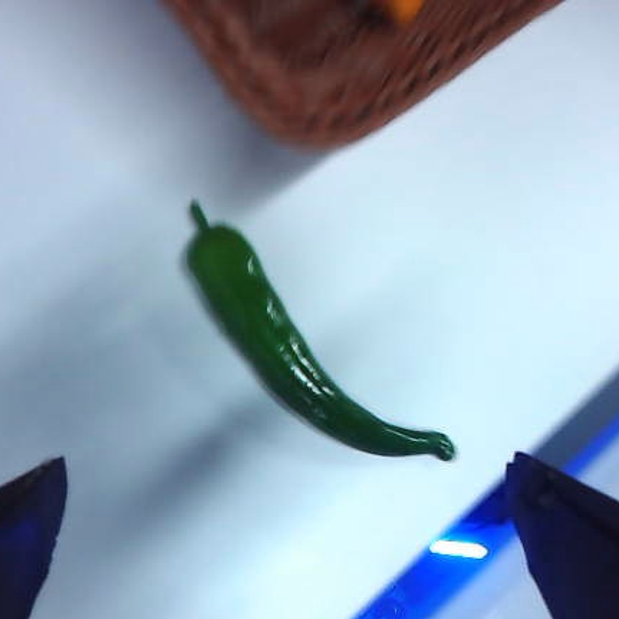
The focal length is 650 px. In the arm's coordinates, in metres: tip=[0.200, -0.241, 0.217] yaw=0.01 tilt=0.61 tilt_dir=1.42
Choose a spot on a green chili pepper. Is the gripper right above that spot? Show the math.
Green chili pepper: pixel (293, 351)
Spot straight below the gripper: (249, 505)
Offset right in the picture ~ 0.018 m
Offset up in the picture ~ 0.068 m
Picture right, in the arm's axes = (cos(yaw), sin(yaw)) = (cos(0.01), sin(0.01)) = (1.000, 0.010)
Picture up, in the arm's axes = (-sin(yaw), cos(yaw)) = (-0.010, 1.000)
Move = offset right * picture right + offset up * picture up = 0.018 * (1.000, 0.010) + 0.068 * (-0.010, 1.000) = (0.017, 0.068) m
Target = tip + move = (0.200, -0.241) + (0.017, 0.068) = (0.217, -0.173) m
Distance to move = sqrt(0.017**2 + 0.068**2) = 0.070 m
Lined up (within 0.02 m)? 0.070 >= 0.02, so no
